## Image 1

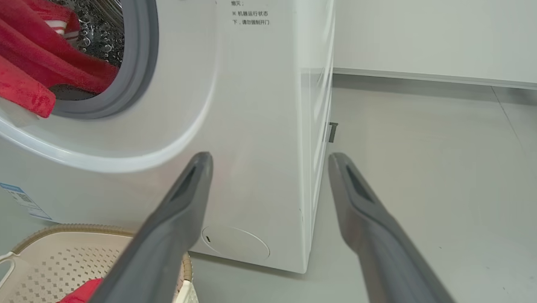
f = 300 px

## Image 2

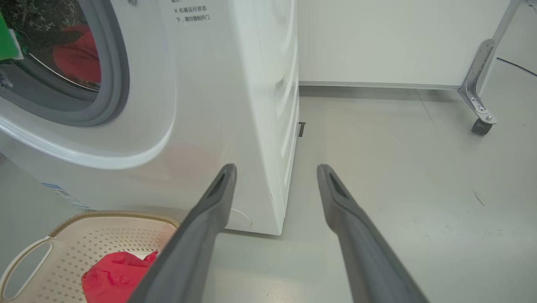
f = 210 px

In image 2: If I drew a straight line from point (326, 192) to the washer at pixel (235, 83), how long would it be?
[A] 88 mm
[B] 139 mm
B
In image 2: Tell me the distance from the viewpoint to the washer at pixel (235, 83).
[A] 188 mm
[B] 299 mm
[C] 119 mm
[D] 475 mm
A
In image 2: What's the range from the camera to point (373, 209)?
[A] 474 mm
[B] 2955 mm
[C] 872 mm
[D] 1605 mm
A
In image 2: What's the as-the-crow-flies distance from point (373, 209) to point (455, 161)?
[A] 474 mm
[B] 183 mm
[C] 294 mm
C
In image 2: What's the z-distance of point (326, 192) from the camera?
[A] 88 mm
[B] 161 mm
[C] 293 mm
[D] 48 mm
A
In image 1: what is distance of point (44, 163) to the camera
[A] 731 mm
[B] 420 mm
B
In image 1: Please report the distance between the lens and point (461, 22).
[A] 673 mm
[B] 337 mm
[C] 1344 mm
A
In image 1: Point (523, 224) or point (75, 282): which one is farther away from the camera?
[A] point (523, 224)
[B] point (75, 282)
A
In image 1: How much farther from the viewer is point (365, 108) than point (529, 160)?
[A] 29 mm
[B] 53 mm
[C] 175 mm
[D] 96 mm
C
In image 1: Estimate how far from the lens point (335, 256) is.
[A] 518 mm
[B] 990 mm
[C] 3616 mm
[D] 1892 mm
A
